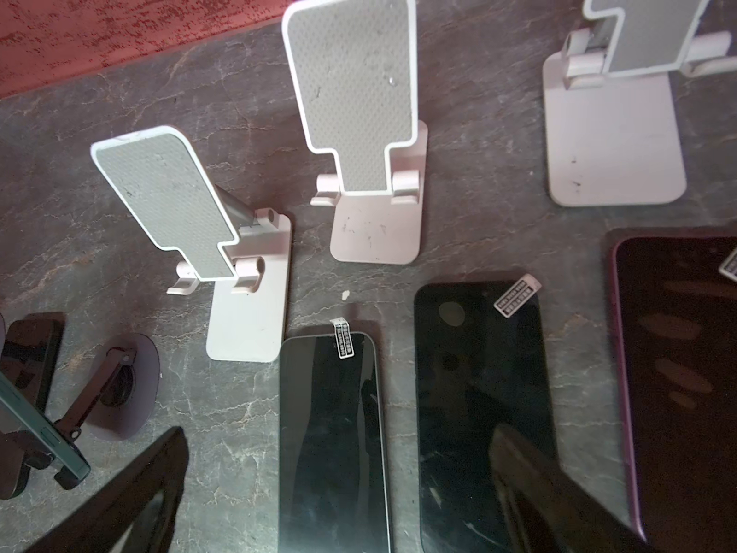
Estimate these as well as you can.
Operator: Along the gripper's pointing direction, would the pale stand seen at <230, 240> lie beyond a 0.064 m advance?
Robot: yep
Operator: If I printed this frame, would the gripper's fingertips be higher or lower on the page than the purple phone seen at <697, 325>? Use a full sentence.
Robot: In the frame, the gripper's fingertips appear lower than the purple phone seen at <697, 325>.
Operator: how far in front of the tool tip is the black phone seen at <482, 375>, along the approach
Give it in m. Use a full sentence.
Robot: The along-axis distance from the fingertips to the black phone seen at <482, 375> works out to 0.074 m.
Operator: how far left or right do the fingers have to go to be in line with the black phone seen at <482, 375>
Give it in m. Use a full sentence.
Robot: To line the gripper up with the black phone seen at <482, 375>, it needs to move 0.089 m to the right.
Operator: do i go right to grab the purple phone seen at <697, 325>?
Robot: yep
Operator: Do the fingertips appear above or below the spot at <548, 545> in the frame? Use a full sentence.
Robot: In the frame, the fingertips are above the spot at <548, 545>.
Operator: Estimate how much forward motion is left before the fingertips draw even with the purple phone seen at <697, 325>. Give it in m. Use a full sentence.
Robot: Along where the gripper points, the separation between its tips and the purple phone seen at <697, 325> is 0.065 m.
